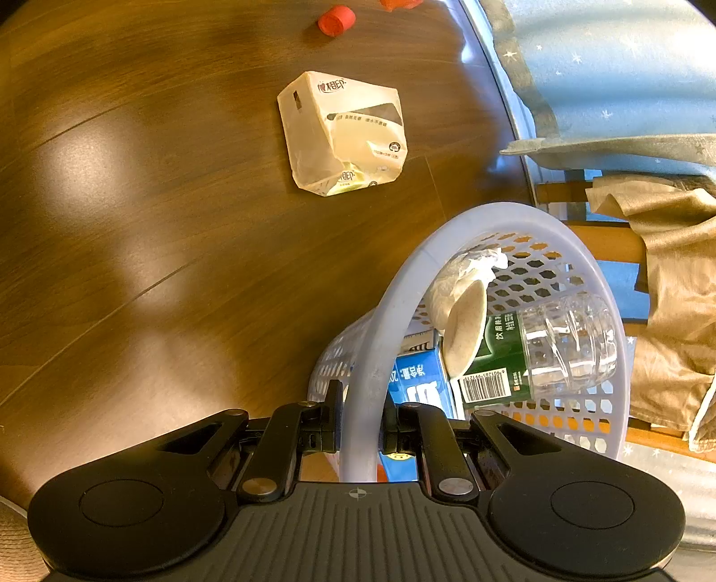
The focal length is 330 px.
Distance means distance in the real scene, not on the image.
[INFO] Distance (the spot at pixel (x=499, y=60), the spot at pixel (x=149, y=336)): 712 mm
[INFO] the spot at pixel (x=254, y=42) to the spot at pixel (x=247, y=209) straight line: 169 mm
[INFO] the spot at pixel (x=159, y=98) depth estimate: 183 mm
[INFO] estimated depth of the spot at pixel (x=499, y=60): 470 mm
